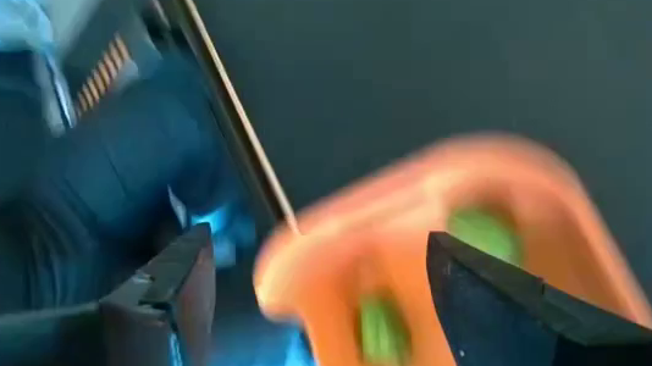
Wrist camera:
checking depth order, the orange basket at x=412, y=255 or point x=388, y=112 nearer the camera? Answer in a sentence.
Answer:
Comparing how far the orange basket at x=412, y=255 and point x=388, y=112 are from the camera, the nearer is the orange basket at x=412, y=255.
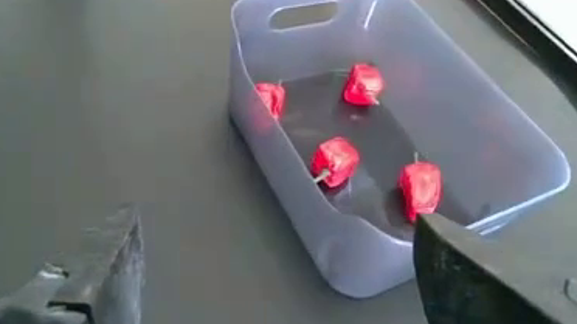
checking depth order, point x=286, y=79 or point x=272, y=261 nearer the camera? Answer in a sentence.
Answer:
Comparing how far point x=286, y=79 and point x=272, y=261 are from the camera, the nearer is point x=272, y=261.
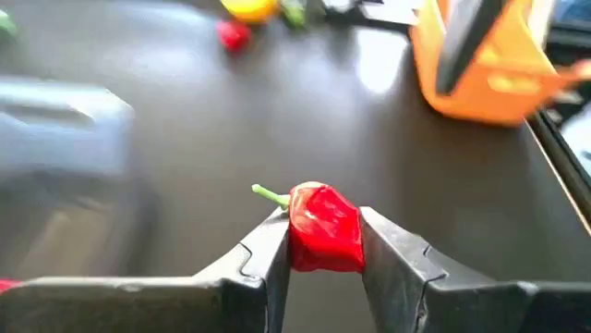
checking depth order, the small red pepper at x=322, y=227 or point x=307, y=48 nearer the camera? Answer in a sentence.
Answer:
Comparing how far the small red pepper at x=322, y=227 and point x=307, y=48 are from the camera, the nearer is the small red pepper at x=322, y=227.
